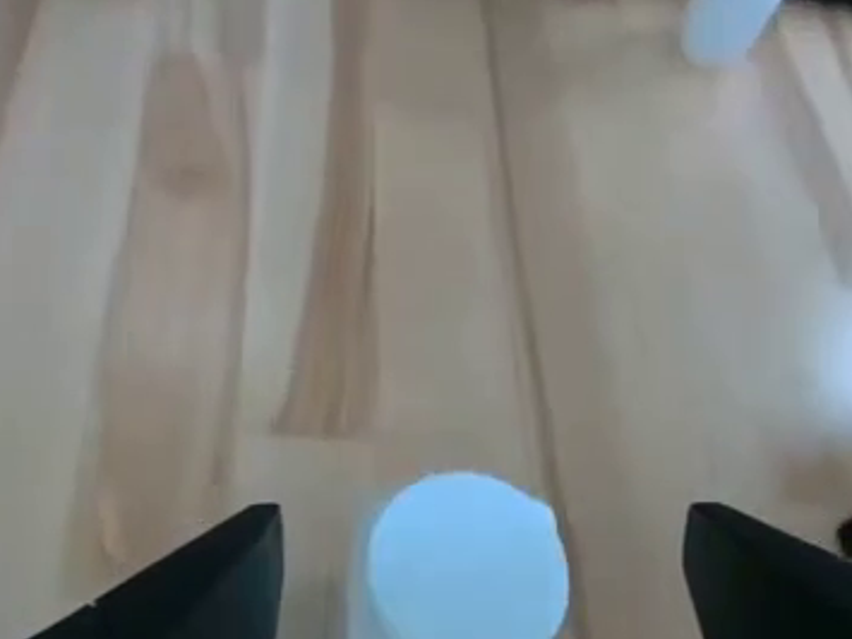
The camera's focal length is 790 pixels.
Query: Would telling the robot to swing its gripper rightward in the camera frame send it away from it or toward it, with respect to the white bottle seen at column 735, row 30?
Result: Toward it
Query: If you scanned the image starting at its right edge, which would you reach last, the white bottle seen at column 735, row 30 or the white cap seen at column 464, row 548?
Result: The white cap
